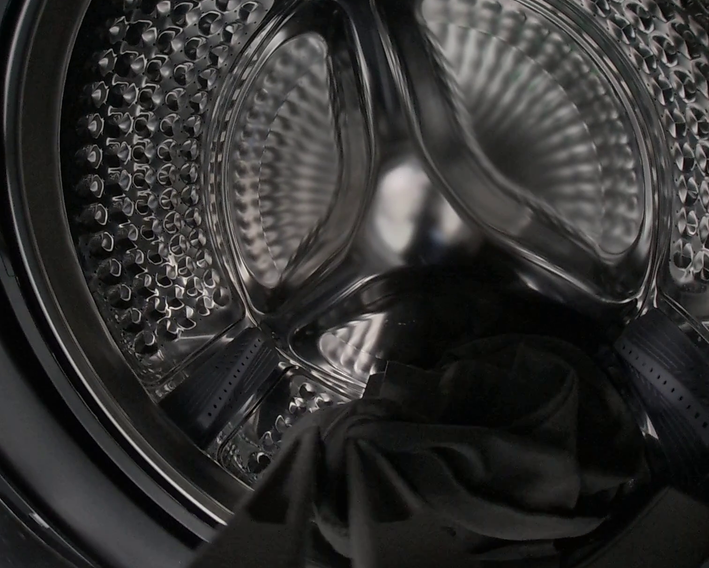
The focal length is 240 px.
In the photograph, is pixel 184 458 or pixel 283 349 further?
pixel 283 349

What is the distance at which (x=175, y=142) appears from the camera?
0.199 metres

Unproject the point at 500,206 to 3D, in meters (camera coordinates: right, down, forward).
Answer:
(0.114, -0.061, 0.173)

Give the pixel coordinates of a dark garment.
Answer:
(461, 449)

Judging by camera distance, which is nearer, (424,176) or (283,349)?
(424,176)

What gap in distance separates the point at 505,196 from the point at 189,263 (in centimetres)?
33.1

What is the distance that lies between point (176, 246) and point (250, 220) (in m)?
0.116

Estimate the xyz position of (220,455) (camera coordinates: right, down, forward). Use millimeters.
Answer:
(-137, 179, 195)

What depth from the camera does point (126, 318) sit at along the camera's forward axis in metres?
0.177

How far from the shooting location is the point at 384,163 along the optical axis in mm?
182

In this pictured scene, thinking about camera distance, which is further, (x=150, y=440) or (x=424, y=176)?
(x=424, y=176)

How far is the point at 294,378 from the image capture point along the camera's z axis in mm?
320

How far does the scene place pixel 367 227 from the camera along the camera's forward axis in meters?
0.203

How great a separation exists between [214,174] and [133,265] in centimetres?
15.2

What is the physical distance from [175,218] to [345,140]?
205 millimetres

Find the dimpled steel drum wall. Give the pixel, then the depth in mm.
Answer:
(133, 175), 169 mm

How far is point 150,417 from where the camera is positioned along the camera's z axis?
115 millimetres

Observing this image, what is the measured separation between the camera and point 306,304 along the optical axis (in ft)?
0.937

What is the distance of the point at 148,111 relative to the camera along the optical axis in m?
0.152
